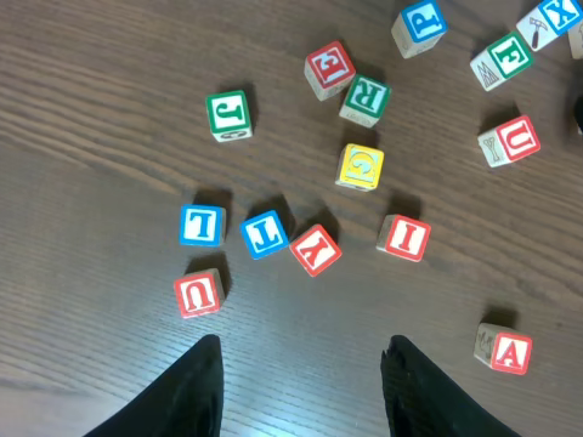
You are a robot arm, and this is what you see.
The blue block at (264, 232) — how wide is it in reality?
3.1 centimetres
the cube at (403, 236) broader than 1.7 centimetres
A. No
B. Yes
B.
